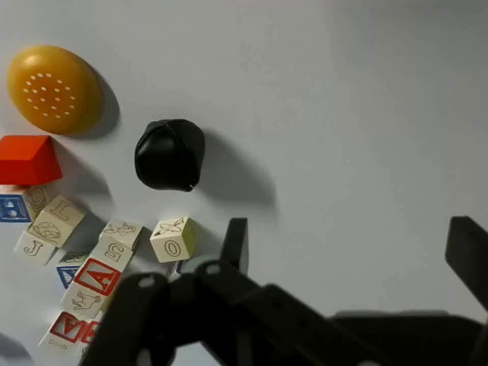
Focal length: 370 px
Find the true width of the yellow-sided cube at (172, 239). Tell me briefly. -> About 3.9 cm across.
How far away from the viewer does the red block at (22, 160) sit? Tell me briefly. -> I'd say 29.8 cm.
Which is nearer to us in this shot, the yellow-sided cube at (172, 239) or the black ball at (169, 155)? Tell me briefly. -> That would be the black ball.
